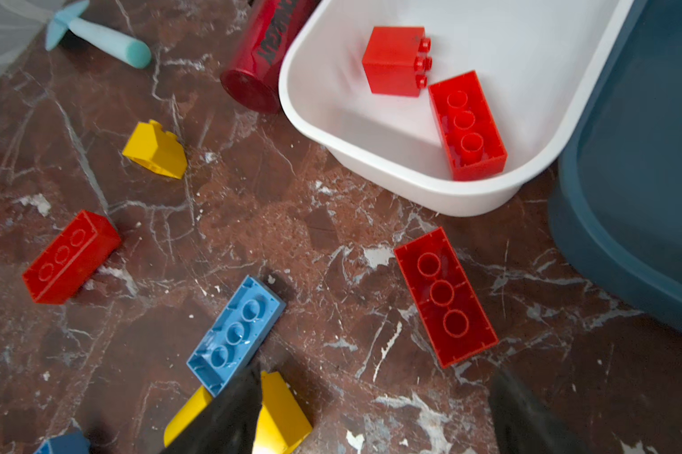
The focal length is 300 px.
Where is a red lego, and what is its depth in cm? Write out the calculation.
Pixel: (455, 320)
Edge pixels: (418, 309), (470, 285)
Span in the image = √((470 − 418)² + (309 − 285)²) = 57 px
Real span ≈ 3.2 cm
Depth = focal length × real span / span in the image = 300 × 3.2 / 57 = 16.8 cm
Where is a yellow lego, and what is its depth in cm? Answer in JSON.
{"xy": [155, 149], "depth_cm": 23.6}
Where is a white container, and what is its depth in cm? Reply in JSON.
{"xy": [521, 8], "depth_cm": 23.5}
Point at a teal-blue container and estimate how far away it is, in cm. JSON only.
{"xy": [681, 200], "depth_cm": 17.1}
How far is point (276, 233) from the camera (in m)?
0.224
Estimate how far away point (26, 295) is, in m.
0.258
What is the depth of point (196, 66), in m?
0.305
